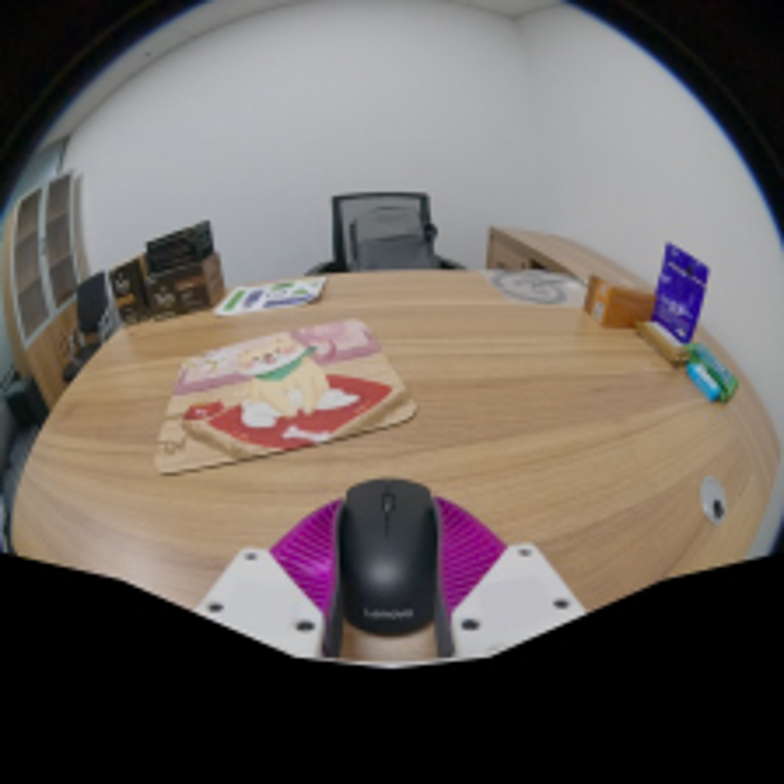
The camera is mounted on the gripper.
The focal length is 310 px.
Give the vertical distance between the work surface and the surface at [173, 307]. 0.022 m
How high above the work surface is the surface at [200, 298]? 0.025 m
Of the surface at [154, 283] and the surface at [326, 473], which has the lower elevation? The surface at [326, 473]
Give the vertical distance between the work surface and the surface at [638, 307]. 0.046 m
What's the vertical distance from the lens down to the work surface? 0.192 m
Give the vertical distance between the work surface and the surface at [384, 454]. 0.000 m
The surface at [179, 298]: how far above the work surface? 0.037 m
